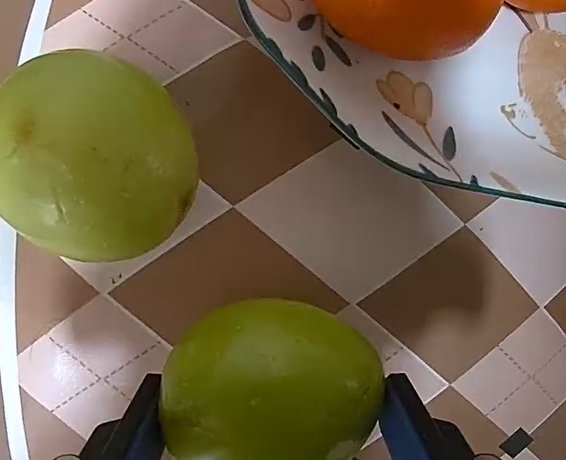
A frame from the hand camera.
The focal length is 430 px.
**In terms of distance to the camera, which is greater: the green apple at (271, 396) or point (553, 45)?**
point (553, 45)

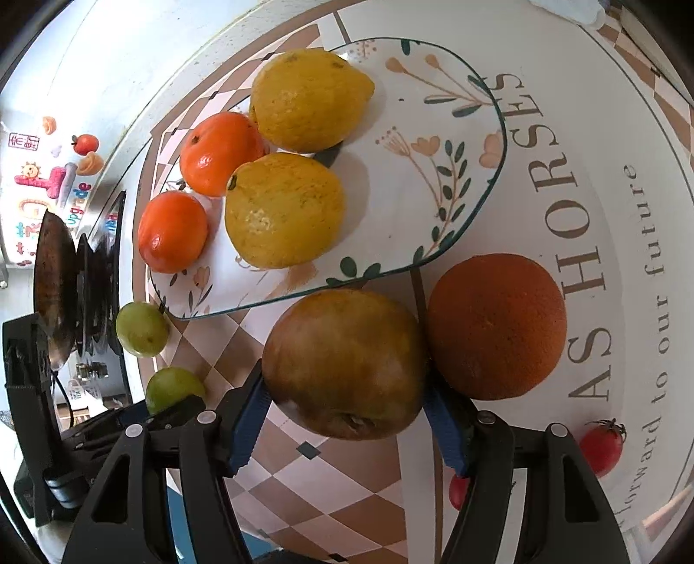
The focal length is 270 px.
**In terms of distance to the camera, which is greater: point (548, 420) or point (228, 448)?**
point (548, 420)

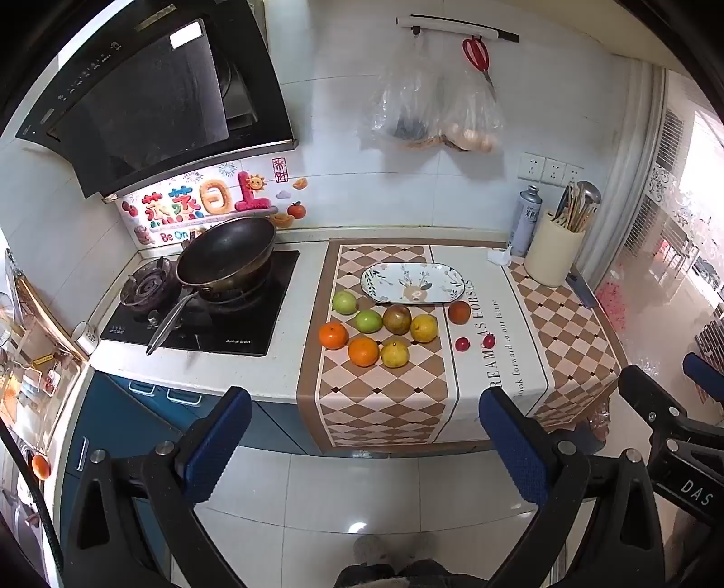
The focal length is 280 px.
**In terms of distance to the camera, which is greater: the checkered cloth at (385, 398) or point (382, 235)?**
point (382, 235)

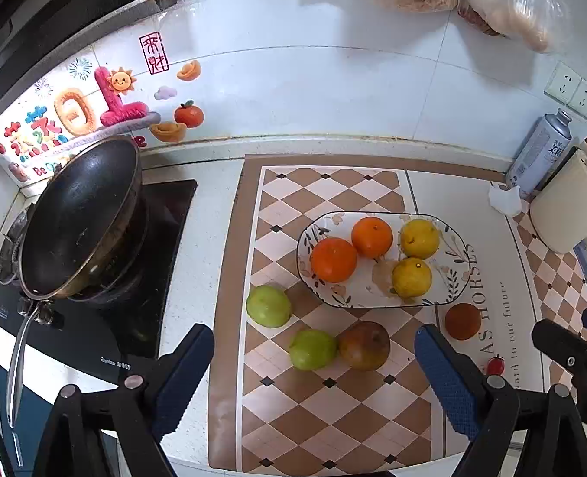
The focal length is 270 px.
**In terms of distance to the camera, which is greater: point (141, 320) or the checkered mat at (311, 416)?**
point (141, 320)

